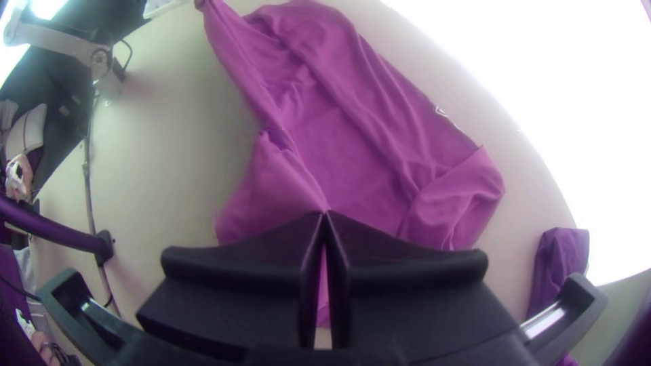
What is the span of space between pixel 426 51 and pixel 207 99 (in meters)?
0.421

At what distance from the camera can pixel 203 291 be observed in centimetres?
3.6

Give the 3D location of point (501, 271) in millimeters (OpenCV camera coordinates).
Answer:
(248, 164, 228)

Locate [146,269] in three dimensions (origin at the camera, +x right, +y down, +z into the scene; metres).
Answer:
(-0.235, 0.149, 0.208)

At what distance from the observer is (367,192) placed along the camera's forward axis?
10.64 inches

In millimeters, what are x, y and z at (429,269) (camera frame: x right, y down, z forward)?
(19, 21, 36)

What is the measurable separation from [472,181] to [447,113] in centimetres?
13.6

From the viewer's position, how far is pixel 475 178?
9.93 inches

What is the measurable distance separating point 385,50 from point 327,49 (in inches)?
4.60

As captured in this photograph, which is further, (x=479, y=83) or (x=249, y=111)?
(x=479, y=83)

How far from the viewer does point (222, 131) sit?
0.994 feet

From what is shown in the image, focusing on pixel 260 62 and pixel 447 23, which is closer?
pixel 260 62

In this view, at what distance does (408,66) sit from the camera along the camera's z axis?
0.382 metres

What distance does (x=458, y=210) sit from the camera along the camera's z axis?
8.92 inches

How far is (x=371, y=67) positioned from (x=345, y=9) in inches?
8.84

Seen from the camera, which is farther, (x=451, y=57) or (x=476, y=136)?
(x=451, y=57)

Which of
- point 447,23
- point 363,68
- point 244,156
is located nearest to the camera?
point 244,156

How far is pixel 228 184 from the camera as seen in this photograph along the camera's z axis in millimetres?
270

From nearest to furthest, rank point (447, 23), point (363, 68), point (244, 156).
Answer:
point (244, 156) < point (363, 68) < point (447, 23)

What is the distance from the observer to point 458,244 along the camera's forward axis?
0.782 ft

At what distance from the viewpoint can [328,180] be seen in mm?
275

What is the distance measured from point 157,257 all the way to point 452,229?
0.355 m

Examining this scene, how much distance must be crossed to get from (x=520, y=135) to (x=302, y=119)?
0.410 m
